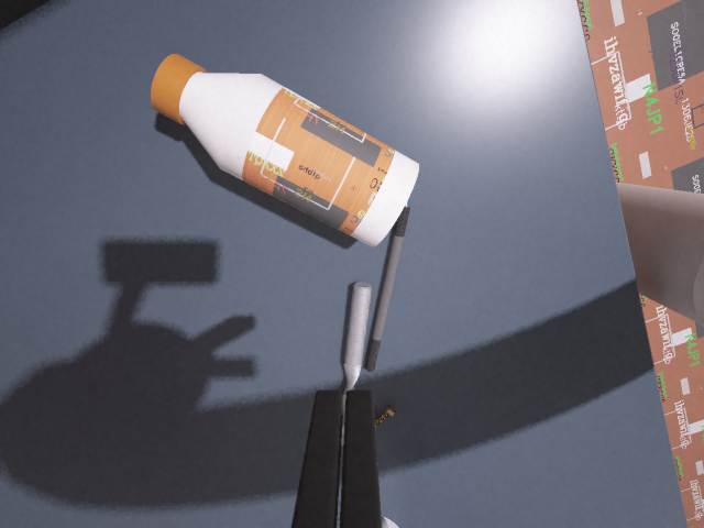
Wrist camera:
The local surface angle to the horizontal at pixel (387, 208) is 1°.
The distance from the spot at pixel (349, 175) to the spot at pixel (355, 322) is 108mm.
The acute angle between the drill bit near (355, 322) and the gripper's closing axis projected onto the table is 83°.
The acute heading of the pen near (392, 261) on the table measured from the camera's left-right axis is 80°.
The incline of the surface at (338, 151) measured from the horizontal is 27°.
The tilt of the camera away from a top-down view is 18°.
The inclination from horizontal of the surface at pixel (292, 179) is 24°.
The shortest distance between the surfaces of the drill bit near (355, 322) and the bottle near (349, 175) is 35mm.
